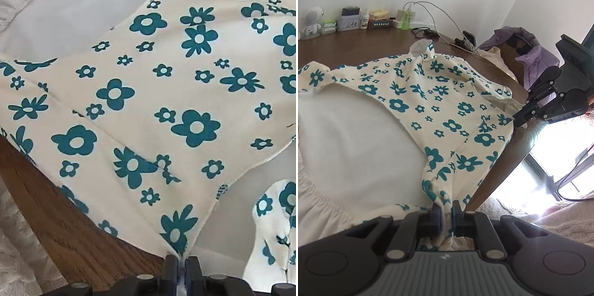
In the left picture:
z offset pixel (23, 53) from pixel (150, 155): 6.3 cm
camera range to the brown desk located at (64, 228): 18.5 cm
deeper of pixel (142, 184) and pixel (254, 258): pixel (142, 184)
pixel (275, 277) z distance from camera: 14.8 cm
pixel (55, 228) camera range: 18.5 cm
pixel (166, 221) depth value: 18.1 cm
